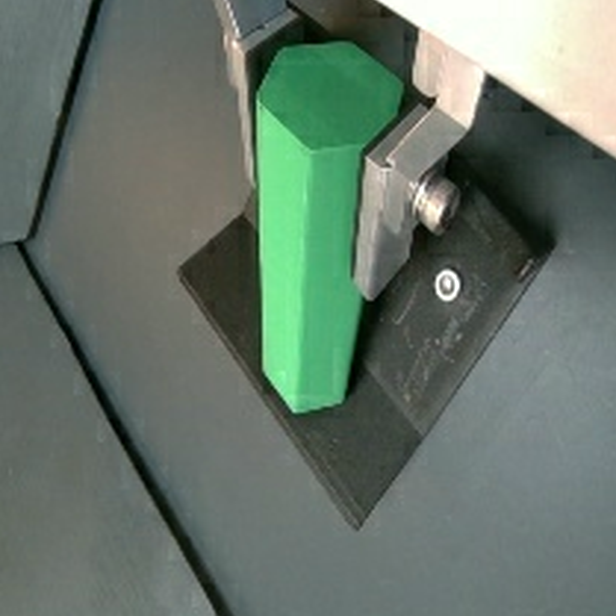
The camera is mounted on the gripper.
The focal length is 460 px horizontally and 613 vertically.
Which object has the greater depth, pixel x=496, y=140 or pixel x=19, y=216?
pixel x=19, y=216
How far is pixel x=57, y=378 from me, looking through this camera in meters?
0.314
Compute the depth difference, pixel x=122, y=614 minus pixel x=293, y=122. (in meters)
0.147
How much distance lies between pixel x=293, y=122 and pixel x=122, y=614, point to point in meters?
0.246
